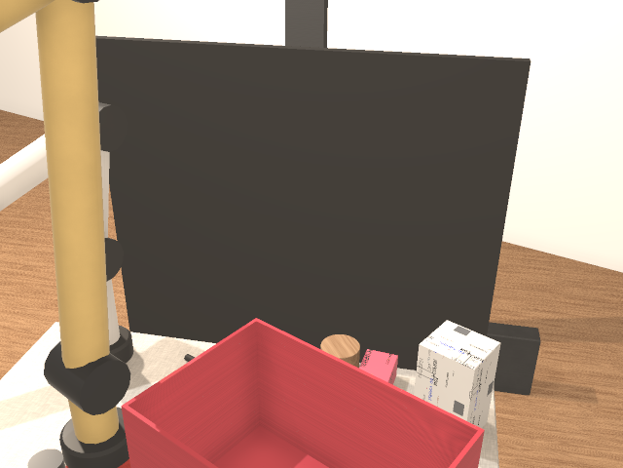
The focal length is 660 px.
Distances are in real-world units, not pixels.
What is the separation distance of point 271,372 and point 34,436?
0.325 meters

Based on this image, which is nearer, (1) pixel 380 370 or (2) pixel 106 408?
(2) pixel 106 408

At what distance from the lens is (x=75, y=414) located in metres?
0.785

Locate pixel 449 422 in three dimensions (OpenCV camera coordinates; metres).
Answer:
(0.138, 0.188, 0.660)

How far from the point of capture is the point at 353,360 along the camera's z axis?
3.087ft

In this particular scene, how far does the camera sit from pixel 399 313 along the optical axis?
1244 mm

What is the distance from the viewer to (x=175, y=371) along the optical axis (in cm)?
71.3

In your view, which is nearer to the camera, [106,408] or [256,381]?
[106,408]

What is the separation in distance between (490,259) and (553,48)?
73.09 inches

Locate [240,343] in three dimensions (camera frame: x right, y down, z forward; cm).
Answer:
(-8.4, 13.1, 78.8)

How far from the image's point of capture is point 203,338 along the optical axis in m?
1.367

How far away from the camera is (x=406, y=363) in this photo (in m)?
1.292

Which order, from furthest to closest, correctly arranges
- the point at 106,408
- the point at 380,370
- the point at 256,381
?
the point at 380,370
the point at 256,381
the point at 106,408

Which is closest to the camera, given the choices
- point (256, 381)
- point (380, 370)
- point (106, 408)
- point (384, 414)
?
point (384, 414)

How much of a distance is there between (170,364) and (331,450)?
313 millimetres

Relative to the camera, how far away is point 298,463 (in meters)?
0.818

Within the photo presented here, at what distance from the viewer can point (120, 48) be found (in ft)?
3.669

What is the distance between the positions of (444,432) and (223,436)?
11.35 inches

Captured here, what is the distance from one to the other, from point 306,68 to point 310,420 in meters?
0.561

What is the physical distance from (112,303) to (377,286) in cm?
49.1

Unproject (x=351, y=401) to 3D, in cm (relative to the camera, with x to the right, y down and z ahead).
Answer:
(4.5, 18.7, 74.2)

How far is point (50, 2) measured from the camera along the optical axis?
594mm
